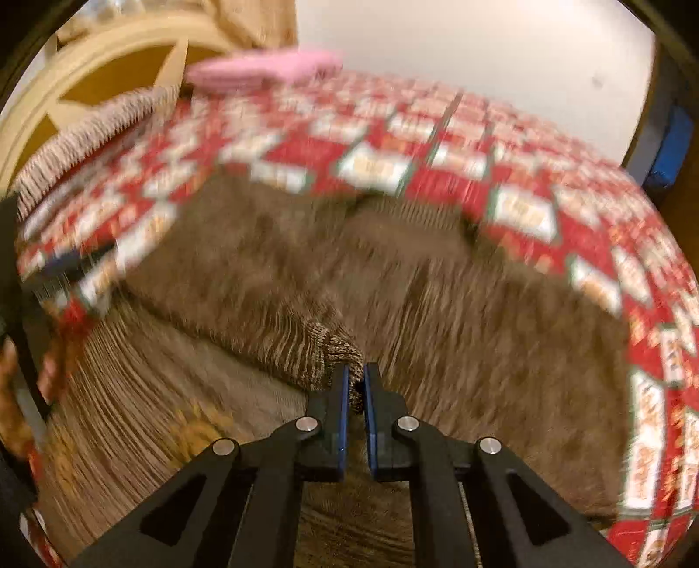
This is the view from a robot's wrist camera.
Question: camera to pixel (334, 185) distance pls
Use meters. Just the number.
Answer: 0.270

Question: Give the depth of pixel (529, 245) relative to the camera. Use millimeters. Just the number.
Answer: 217

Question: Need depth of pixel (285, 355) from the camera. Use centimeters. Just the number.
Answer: 15.2

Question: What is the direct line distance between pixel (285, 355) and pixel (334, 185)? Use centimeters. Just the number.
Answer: 19.8

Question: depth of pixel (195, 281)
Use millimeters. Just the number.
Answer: 181

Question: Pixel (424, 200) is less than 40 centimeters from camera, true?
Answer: Yes

